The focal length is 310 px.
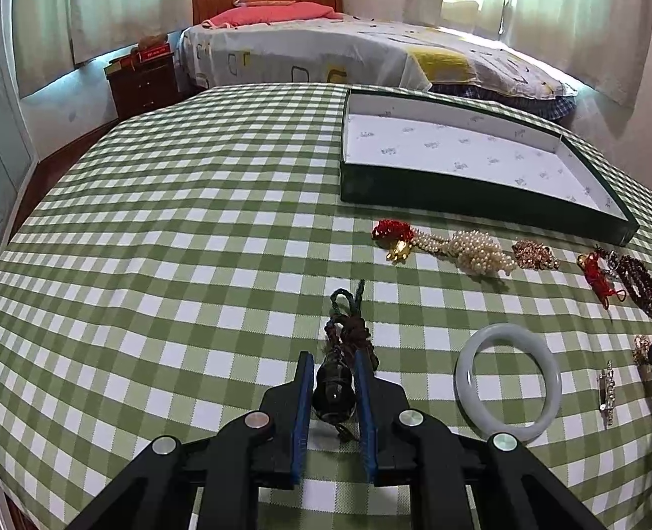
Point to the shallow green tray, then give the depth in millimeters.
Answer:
(481, 201), 221 millimeters

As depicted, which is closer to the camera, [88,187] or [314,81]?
[88,187]

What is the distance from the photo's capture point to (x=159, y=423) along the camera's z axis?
123mm

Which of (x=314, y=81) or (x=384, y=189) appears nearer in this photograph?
(x=384, y=189)

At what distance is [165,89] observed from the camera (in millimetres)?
1621

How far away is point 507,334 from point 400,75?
624 millimetres

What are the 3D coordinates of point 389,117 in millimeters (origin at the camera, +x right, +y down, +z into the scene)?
(83, -198, 370)

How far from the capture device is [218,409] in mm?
132

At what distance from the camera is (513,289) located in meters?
0.184

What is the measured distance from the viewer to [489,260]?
0.593 feet

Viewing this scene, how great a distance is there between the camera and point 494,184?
0.674 ft

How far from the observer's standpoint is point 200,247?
0.205 m

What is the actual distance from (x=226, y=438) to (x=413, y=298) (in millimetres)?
140

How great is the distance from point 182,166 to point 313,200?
6.18 inches

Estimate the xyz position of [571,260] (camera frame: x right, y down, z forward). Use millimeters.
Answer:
(214, -7, 205)

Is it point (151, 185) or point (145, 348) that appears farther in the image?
point (151, 185)

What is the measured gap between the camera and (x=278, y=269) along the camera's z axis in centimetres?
19.2

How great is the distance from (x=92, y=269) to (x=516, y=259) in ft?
1.085
